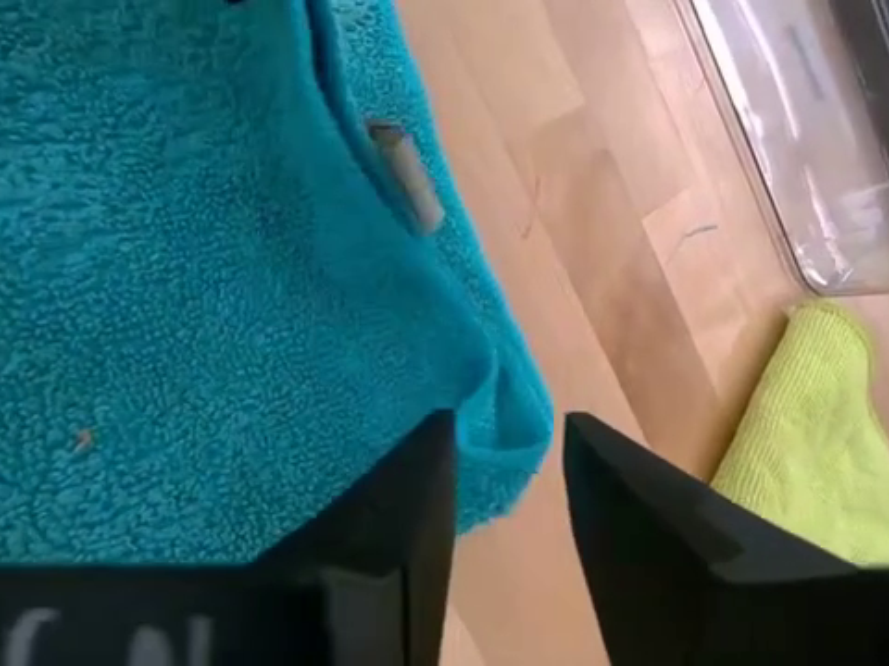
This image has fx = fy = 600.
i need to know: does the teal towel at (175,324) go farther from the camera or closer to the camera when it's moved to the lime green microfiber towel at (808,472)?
Farther.
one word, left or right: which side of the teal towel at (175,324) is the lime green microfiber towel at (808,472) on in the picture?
Right.
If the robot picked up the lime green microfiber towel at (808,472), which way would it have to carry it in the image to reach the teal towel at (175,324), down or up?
Up.
